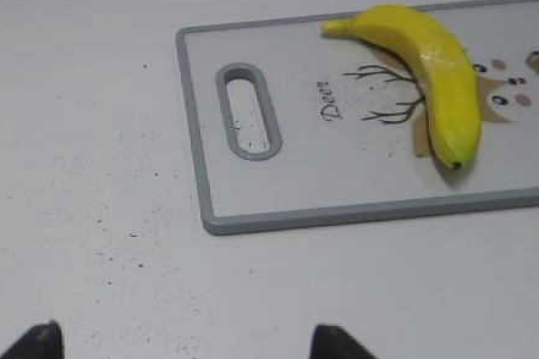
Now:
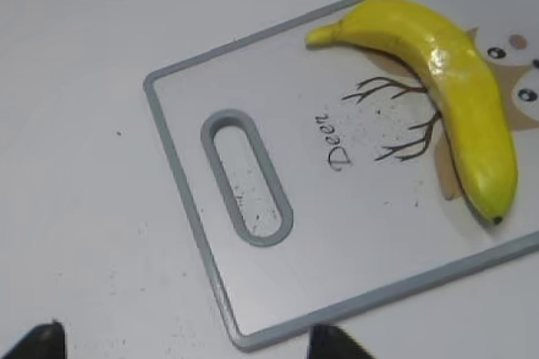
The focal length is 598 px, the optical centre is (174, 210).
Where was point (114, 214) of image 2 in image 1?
[124, 117]
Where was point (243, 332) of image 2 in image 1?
[217, 215]
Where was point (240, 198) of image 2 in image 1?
[238, 129]
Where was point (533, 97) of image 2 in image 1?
[504, 102]
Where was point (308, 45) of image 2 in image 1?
[323, 34]
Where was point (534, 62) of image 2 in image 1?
[510, 80]
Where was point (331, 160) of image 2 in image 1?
[324, 113]
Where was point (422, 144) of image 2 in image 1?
[404, 116]
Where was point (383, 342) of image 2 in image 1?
[339, 250]
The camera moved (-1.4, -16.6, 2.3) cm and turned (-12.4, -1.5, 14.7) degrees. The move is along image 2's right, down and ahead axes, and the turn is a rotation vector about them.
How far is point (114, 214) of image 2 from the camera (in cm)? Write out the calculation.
In image 1: (124, 117)
Lens distortion: small
With the camera's turn undone = (124, 117) rotated by (12.4, 1.5, -14.7) degrees = (97, -5)
Disparity in y = -5 - 214 = -219 px
Pixels from centre = -5 - 210 = -215 px
Depth = (focal length * move down - pixels from centre * move ahead) / disparity = (598 * (-16.6) - (-215) * 2.3) / (-219) = (-9926.8 - (-494.5)) / (-219) = -9432.3 / (-219) = 43.1 cm
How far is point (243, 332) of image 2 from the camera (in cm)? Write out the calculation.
In image 1: (217, 215)
Lens distortion: small
With the camera's turn undone = (217, 215) rotated by (12.4, 1.5, -14.7) degrees = (217, 71)
Disparity in y = 71 - 332 = -261 px
Pixels from centre = 71 - 210 = -139 px
Depth = (focal length * move down - pixels from centre * move ahead) / disparity = (598 * (-16.6) - (-139) * 2.3) / (-261) = (-9926.8 - (-319.7)) / (-261) = -9607.1 / (-261) = 36.8 cm
